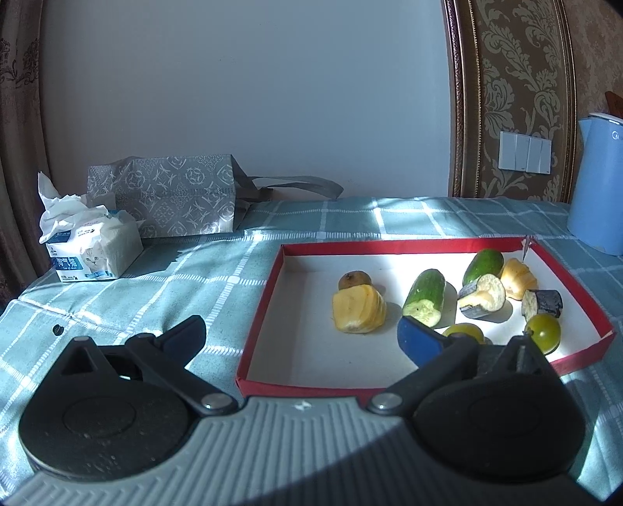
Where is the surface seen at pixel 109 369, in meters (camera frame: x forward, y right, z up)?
(0.066, -0.057, -0.036)

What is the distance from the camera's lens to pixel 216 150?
0.677 meters

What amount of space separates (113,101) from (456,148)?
904 millimetres

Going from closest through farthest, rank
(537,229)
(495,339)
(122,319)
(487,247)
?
1. (495,339)
2. (122,319)
3. (487,247)
4. (537,229)

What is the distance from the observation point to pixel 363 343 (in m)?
0.219

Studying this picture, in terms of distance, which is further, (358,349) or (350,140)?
(350,140)

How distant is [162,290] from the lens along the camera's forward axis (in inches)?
12.23

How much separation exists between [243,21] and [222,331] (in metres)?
0.678

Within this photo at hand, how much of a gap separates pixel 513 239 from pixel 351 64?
50.5 cm

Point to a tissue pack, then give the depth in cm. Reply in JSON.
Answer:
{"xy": [93, 249], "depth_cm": 30.8}

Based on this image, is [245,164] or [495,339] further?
[245,164]

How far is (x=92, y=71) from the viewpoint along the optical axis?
58.6cm

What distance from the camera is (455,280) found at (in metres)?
0.273

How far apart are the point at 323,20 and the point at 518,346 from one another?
70.4 centimetres

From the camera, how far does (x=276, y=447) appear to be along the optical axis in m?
0.046

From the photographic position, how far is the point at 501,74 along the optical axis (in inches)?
17.51

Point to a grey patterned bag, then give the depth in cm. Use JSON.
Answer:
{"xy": [171, 194], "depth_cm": 41.8}

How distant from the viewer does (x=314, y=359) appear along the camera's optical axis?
210mm

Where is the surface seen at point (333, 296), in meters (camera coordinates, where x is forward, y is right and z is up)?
(0.251, 0.027, -0.043)

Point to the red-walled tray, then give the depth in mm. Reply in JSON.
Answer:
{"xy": [261, 307], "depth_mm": 228}
